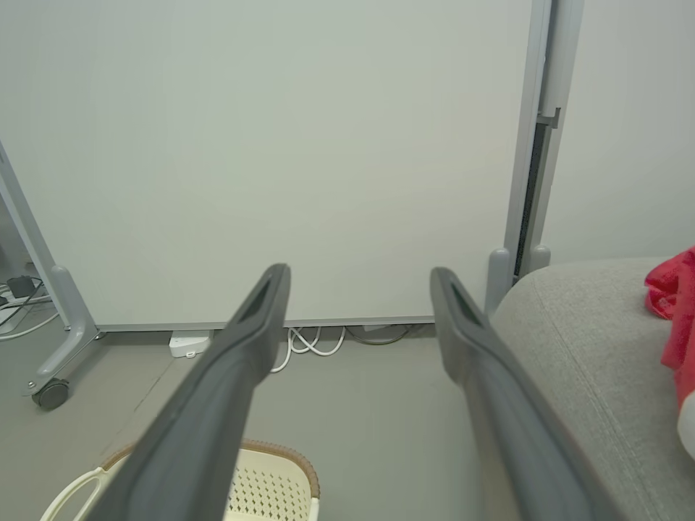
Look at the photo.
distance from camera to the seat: 31.2 cm
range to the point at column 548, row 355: 32.9 cm
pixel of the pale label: no pale label in view
